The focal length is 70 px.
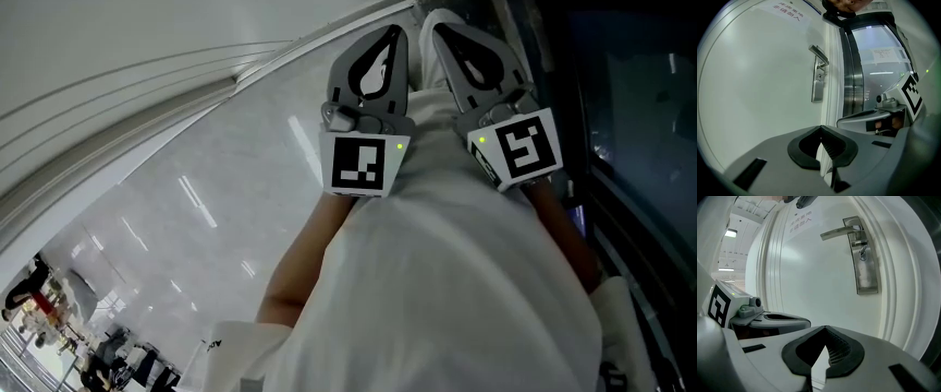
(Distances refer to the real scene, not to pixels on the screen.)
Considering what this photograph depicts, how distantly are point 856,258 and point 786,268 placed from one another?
0.381 metres

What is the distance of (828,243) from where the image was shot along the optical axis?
244mm

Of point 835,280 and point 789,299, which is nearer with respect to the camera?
point 835,280

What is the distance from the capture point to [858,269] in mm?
197

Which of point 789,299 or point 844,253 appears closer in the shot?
point 844,253

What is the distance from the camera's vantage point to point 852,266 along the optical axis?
210 mm

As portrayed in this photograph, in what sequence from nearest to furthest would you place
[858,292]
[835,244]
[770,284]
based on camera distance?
[858,292] → [835,244] → [770,284]

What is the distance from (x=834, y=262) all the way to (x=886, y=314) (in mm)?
256

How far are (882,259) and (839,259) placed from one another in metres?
0.147

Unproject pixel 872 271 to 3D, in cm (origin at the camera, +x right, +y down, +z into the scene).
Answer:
(17.1, -7.4, 17.2)

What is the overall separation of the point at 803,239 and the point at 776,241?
0.361 m

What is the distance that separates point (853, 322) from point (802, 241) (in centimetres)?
45.5

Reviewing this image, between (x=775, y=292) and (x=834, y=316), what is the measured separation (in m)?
0.459

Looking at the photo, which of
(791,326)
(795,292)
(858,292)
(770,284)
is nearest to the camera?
(791,326)

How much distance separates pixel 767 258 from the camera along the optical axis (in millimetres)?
549

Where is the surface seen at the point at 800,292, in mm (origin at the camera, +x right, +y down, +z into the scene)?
(-96, -9, 343)

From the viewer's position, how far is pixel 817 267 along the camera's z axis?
28.0 centimetres

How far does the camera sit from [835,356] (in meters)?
0.074

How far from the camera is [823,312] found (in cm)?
28.6

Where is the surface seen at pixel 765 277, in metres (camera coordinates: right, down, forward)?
(-0.516, -0.153, 0.567)

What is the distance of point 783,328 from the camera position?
0.320ft

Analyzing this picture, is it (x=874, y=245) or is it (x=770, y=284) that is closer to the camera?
(x=874, y=245)

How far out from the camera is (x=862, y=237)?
6.62 inches
